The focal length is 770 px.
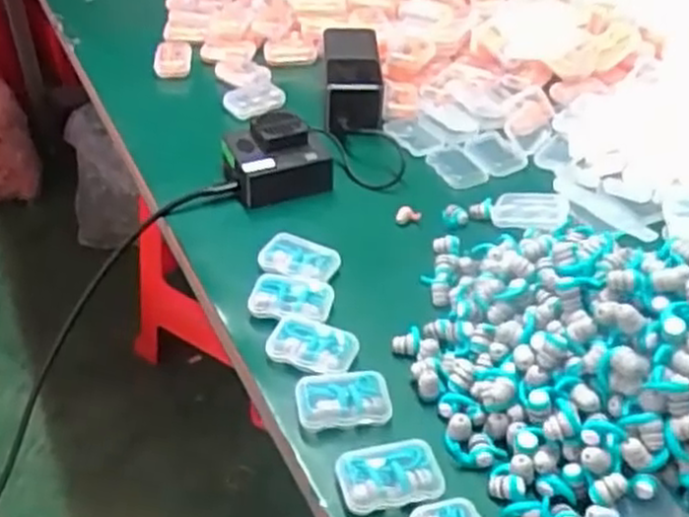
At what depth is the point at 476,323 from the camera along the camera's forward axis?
49.7 centimetres

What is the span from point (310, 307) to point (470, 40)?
40.6 cm

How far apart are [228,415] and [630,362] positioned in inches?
41.14

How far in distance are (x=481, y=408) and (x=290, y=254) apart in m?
0.185

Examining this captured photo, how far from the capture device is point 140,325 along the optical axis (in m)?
1.459

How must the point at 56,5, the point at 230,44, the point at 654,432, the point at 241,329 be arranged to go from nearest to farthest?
the point at 654,432
the point at 241,329
the point at 230,44
the point at 56,5

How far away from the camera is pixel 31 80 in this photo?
221.9 cm

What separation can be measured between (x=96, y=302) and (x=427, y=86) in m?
0.956

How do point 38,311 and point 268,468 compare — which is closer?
point 268,468

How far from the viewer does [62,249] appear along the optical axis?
6.859 ft

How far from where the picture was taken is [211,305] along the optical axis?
1.773ft

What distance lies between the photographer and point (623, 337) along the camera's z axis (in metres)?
0.437

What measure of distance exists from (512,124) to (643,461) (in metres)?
0.376

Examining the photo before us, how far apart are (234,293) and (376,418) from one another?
14.7 centimetres

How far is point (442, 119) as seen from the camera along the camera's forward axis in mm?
728

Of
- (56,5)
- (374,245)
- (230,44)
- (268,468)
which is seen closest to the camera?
(374,245)

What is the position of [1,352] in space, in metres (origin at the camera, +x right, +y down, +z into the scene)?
(-0.686, 0.188, 1.511)

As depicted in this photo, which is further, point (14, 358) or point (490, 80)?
point (14, 358)

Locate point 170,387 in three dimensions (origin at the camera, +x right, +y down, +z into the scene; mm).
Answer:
(-325, 240, 1423)

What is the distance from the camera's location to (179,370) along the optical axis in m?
1.441

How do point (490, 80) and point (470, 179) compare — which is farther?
point (490, 80)

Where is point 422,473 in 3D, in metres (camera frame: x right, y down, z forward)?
(0.042, 0.117, 0.424)

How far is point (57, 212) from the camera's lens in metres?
2.127
